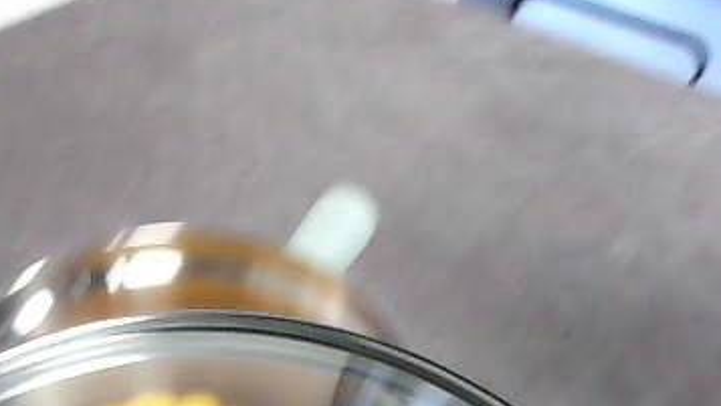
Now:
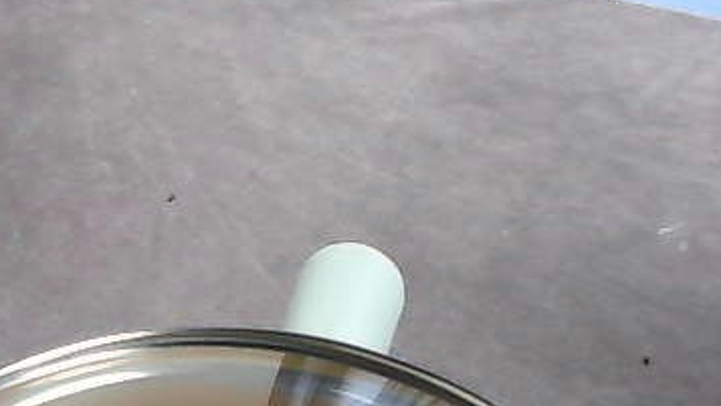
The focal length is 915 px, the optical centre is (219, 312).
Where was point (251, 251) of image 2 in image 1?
[302, 212]
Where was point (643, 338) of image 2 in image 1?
[572, 315]
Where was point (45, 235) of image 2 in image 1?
[156, 179]
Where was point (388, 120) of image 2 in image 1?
[430, 135]
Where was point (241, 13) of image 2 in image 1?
[335, 37]
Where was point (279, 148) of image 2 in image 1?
[340, 144]
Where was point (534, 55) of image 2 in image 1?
[561, 103]
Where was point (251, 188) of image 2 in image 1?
[312, 169]
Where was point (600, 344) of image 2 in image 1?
[540, 313]
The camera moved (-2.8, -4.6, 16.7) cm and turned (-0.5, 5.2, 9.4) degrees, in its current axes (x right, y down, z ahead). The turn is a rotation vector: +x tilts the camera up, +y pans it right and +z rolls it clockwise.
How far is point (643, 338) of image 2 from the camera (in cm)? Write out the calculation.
Same point in image 1: (572, 315)
Lens distortion: small
Without the rotation = (572, 315) rotated by (0.5, -5.2, -9.4) degrees = (475, 258)
Disparity in x = 475 - 643 = -168 px
Pixels from centre = 475 - 219 = 256 px
Depth = (focal length × move right - pixels from centre × move ahead) / disparity = (915 × (-2.8) - 256 × 16.7) / (-168) = (-2562 - 4275.2) / (-168) = -6837.2 / (-168) = 40.7 cm
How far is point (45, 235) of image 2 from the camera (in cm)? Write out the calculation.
Same point in image 1: (156, 179)
Lens distortion: small
Without the rotation = (156, 179) rotated by (0.5, -5.2, -9.4) degrees = (50, 188)
Disparity in y = 188 - 235 = -47 px
Pixels from centre = 188 - 312 = -124 px
Depth = (focal length × move down - pixels from centre × move ahead) / disparity = (915 × (-4.6) - (-124) × 16.7) / (-47) = (-4209 - (-2070.8)) / (-47) = -2138.2 / (-47) = 45.5 cm
